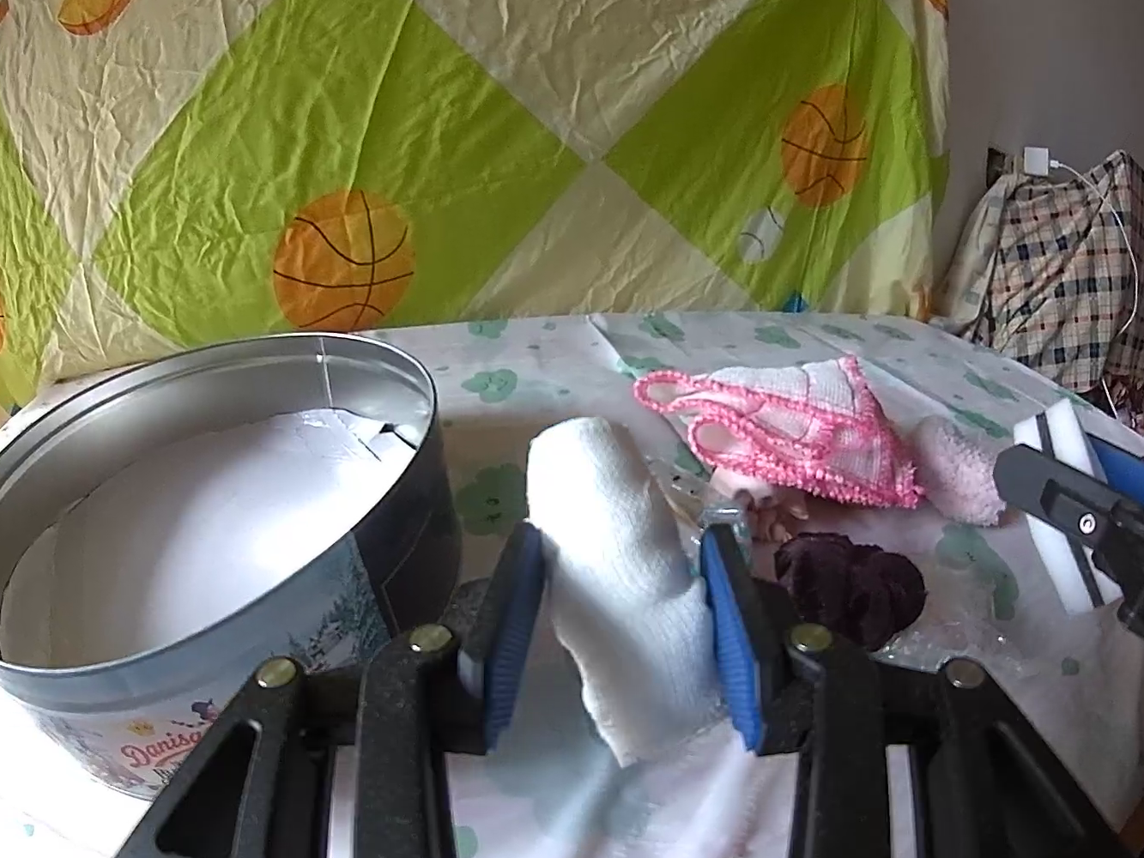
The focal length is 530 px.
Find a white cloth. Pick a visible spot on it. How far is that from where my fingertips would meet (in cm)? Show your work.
Where the fingertips would meet: at (619, 543), depth ~ 13.1 cm
White cloth: at (628, 607), depth ~ 10.0 cm
Ahead = object depth - fingertip depth = 10.0 - 13.1 = -3.1 cm
Right of the fingertips ~ 0.2 cm
Down from the fingertips ~ 0.6 cm
Straight-line distance = sqrt(ahead**2 + right**2 + down**2) = sqrt((-3.1)**2 + 0.2**2 + 0.6**2) = 3.2 cm
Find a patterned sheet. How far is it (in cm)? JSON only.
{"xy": [572, 843], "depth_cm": 10.5}
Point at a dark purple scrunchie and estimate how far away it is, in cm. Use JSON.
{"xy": [867, 592], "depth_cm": 14.9}
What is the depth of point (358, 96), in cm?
36.8
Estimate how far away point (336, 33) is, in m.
0.33
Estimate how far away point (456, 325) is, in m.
0.51
